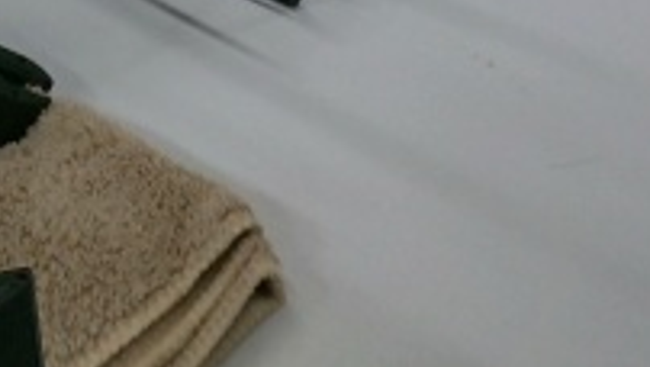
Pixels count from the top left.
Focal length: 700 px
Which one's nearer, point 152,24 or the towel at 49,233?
towel at 49,233
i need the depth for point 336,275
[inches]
7.3
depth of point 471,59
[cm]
23.2
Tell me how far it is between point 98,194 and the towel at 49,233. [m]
0.018
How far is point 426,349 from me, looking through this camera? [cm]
16.9
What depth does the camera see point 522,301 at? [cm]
17.5
